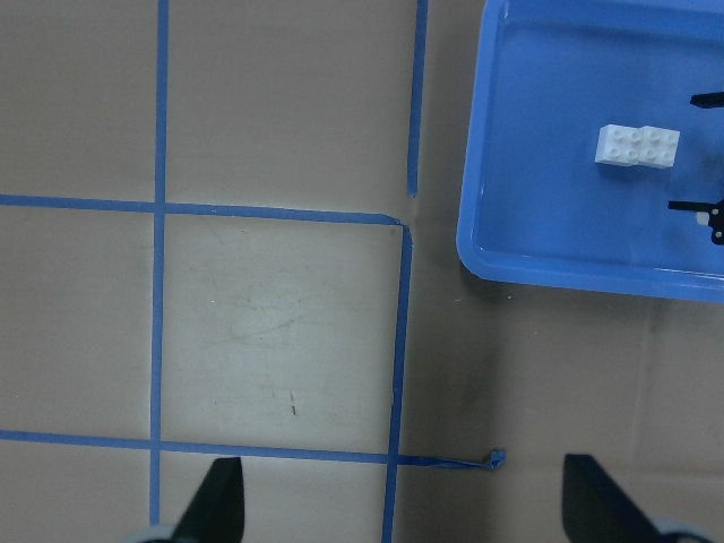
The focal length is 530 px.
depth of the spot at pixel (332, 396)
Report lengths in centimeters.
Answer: Roughly 51.3cm
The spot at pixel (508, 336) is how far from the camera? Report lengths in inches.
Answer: Roughly 19.9in
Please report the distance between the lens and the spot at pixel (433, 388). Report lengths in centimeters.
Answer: Roughly 51.1cm
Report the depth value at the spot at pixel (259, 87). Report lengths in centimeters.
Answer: Roughly 47.8cm
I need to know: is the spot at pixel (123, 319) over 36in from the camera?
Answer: No
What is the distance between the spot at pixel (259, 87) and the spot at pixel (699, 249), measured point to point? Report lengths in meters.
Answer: Roughly 0.436m
